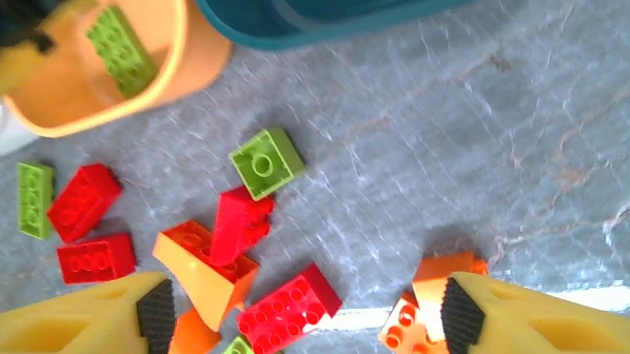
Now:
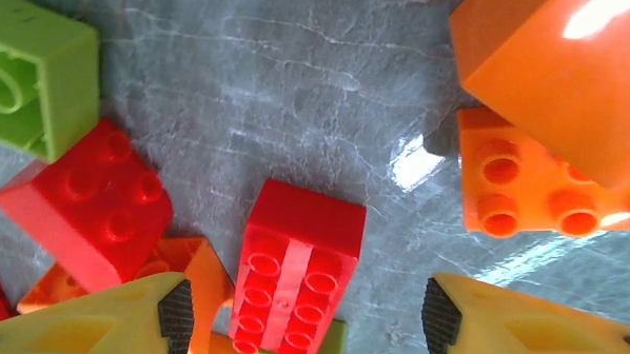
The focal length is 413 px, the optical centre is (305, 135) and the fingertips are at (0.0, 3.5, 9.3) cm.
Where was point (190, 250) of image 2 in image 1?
[250, 268]
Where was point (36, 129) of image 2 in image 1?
[263, 186]
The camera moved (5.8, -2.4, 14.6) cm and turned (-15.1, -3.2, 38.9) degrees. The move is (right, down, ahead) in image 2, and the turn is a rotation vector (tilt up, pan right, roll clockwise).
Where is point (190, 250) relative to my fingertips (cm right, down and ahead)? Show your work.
Same point in image 1: (250, 268)
Lens distortion: small
With the camera's turn undone = (250, 268) rotated by (15.1, 3.2, -38.9) degrees = (330, 160)
Disparity in x = 330 − 190 = 140 px
Pixels from centre = 330 − 305 = 25 px
Depth = (focal length × move right − pixels from centre × move ahead) ÷ disparity = (413 × 5.8 − 25 × 14.6) ÷ 140 = (2395.4 − 365) ÷ 140 = 2030.4 ÷ 140 = 14.5 cm
Right of the camera = (x − centre x) × depth ÷ focal length = (190 − 305) × 14.5 ÷ 413 = -4.0 cm
Down from the camera = (y − centre y) × depth ÷ focal length = (250 − 135) × 14.5 ÷ 413 = 4.0 cm
Offset = (right, down, depth) − fingertips = (-4.0, 4.0, 14.5) − (0.0, 3.5, 9.3) = (-4.0, 0.5, 5.2) cm
Would closing now pinch that exact spot? no
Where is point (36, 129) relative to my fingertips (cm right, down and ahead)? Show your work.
Same point in image 1: (263, 186)
Lens distortion: small
With the camera's turn undone = (263, 186) rotated by (15.1, 3.2, -38.9) degrees = (290, 92)
Disparity in x = 290 − 36 = 254 px
Pixels from centre = 290 − 305 = -15 px
Depth = (focal length × move right − pixels from centre × move ahead) ÷ disparity = (413 × 5.8 − (-15) × 14.6) ÷ 254 = (2395.4 − (-219)) ÷ 254 = 2614.4 ÷ 254 = 10.3 cm
Right of the camera = (x − centre x) × depth ÷ focal length = (36 − 305) × 10.3 ÷ 413 = -6.7 cm
Down from the camera = (y − centre y) × depth ÷ focal length = (129 − 135) × 10.3 ÷ 413 = -0.1 cm
Offset = (right, down, depth) − fingertips = (-6.7, -0.1, 10.3) − (0.0, 3.5, 9.3) = (-6.7, -3.6, 1.0) cm
Would closing now pinch that exact spot? no
